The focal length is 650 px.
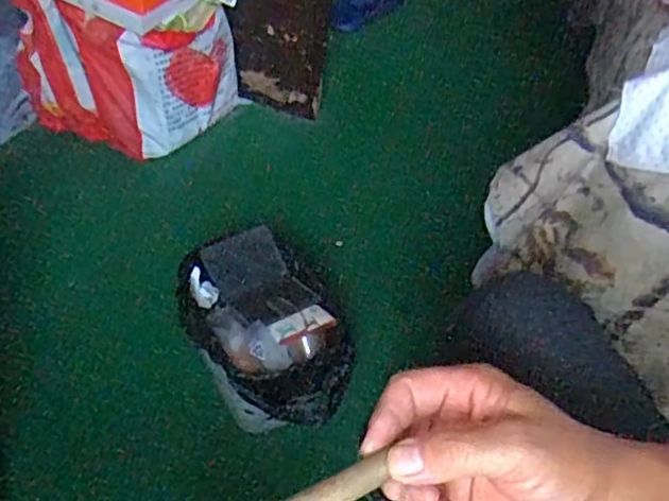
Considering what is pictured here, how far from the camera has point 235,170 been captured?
152.4 cm

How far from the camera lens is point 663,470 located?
1.090ft

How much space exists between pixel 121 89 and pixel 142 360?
0.697m

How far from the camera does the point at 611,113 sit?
1.926ft

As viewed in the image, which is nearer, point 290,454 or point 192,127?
point 290,454

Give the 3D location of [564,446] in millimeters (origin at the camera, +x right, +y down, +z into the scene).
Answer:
(112, 96, 318)

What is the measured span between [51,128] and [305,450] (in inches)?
37.99

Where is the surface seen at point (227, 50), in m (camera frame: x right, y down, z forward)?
(-0.235, -0.441, 1.437)

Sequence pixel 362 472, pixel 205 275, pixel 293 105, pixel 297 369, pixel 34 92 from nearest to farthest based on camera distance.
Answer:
pixel 362 472 → pixel 297 369 → pixel 205 275 → pixel 34 92 → pixel 293 105

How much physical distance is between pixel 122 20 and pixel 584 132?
35.53 inches

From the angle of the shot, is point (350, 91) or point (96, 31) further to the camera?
point (350, 91)

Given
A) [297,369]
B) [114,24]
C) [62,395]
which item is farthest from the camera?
[114,24]

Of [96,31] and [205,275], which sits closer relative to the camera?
[205,275]

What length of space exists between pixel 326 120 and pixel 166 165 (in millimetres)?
387

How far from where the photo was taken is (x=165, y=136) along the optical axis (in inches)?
55.32

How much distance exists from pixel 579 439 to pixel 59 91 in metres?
1.317

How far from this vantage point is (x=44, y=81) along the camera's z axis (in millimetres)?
1342

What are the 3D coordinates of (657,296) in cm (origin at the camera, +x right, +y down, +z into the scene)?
(29.7, 4.2, 59.8)

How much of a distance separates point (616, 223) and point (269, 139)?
3.510 feet

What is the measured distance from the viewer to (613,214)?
60.8 cm

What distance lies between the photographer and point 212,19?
4.365 feet

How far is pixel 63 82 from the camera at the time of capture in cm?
133.3

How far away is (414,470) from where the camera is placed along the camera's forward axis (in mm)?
315
